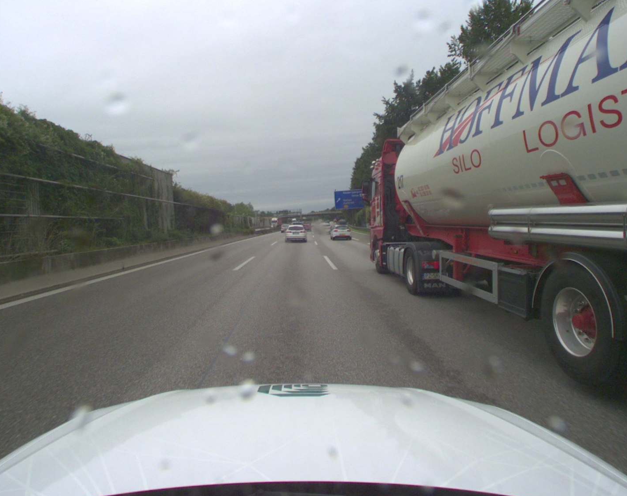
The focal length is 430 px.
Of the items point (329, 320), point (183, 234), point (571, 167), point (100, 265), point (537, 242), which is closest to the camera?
point (571, 167)

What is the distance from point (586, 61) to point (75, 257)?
1267cm

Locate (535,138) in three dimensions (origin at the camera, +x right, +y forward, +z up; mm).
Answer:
(2202, 4354, 1082)

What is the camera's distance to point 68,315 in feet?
23.6

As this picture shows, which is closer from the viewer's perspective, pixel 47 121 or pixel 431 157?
pixel 431 157

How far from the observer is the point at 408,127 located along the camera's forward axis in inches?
362

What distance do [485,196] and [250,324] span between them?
12.5 feet

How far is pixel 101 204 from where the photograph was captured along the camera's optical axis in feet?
49.7

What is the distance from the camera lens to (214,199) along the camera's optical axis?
112 ft

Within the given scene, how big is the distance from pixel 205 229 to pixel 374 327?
28.1 m

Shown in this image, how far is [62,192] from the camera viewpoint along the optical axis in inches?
493

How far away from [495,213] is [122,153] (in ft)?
53.6

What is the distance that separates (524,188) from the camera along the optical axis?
4921 mm

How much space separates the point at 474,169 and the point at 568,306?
2440 millimetres

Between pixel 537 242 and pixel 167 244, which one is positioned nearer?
pixel 537 242

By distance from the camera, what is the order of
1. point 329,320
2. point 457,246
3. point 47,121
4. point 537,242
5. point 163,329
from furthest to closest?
point 47,121 > point 457,246 > point 329,320 > point 163,329 > point 537,242

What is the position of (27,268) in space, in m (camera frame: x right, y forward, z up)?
(-6.87, 9.85, -0.49)

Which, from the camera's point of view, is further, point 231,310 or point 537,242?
point 231,310

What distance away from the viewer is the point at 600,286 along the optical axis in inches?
147

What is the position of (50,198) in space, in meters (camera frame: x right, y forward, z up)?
(-7.83, 12.11, 1.44)

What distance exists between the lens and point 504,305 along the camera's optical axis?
5167mm

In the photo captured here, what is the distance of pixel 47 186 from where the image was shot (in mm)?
11681

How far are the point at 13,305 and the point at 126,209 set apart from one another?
9970 millimetres
